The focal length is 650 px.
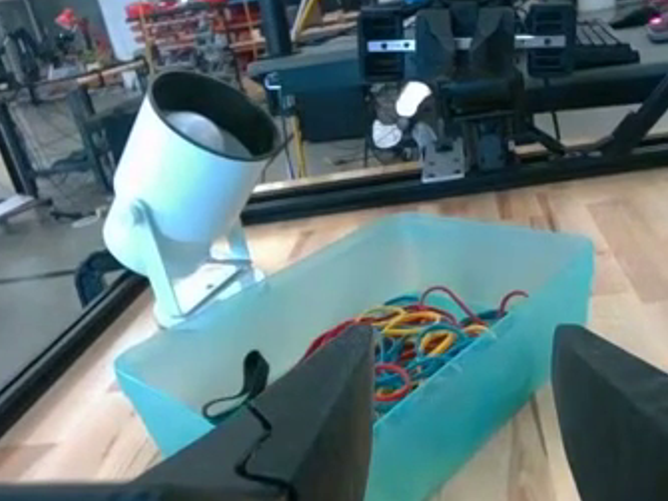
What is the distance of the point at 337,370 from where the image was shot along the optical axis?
0.09m

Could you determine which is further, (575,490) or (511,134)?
(511,134)

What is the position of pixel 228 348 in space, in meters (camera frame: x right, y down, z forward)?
(-0.065, 0.061, 0.418)

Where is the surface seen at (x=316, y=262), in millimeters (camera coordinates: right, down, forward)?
(-11, 8, 459)

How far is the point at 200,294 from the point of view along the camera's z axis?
0.57 m

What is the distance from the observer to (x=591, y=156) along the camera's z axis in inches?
26.00

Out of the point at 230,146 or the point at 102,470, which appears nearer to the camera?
the point at 102,470

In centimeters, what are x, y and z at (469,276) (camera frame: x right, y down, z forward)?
(9.7, 1.8, 45.4)

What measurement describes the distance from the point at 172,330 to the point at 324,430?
339mm

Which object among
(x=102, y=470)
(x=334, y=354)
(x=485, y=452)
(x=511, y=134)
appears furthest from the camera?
(x=511, y=134)

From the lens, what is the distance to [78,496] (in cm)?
3.7

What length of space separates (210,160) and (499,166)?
0.34 meters

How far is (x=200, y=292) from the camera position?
1.892ft

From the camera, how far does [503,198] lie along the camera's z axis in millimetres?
654

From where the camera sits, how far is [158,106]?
494 mm

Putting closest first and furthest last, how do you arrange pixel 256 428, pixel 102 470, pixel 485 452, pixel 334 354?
pixel 256 428 < pixel 334 354 < pixel 485 452 < pixel 102 470

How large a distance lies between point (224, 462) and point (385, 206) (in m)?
0.67

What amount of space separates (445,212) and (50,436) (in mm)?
405

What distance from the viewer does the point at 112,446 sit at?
1.399ft

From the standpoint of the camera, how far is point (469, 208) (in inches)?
25.84

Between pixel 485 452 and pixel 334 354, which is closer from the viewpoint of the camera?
pixel 334 354

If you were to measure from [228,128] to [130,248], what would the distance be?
0.12 meters

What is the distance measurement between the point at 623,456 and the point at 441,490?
0.893 ft
